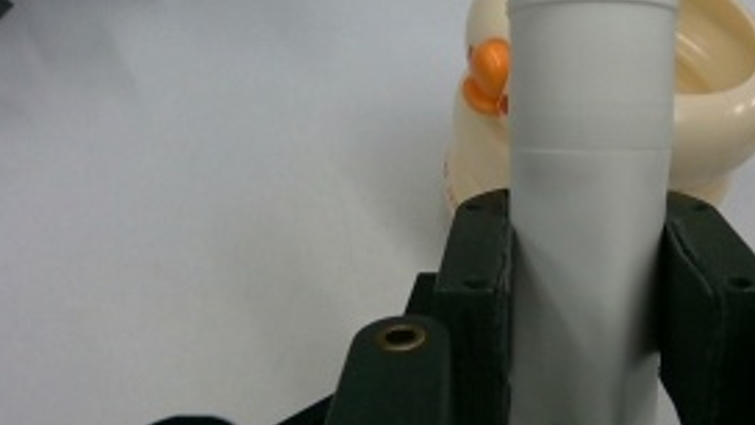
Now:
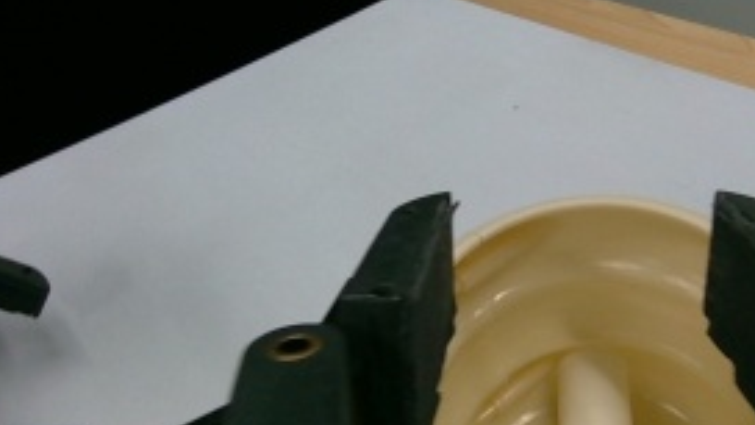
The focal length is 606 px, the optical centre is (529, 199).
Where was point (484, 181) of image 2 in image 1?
out of view
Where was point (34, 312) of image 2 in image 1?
out of view
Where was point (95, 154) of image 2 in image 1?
out of view
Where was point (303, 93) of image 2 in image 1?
out of view
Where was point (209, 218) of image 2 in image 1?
out of view
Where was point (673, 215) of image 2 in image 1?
out of view
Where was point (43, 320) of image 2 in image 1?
out of view
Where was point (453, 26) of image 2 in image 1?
out of view
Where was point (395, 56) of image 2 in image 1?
out of view
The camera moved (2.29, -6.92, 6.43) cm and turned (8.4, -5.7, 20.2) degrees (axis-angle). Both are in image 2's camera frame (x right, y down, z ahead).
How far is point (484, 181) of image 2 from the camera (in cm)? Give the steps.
In image 1: out of view, so can't triangulate
Estimated depth: about 32.6 cm
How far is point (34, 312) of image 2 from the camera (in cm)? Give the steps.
In image 1: out of view, so can't triangulate
Estimated depth: about 25.9 cm
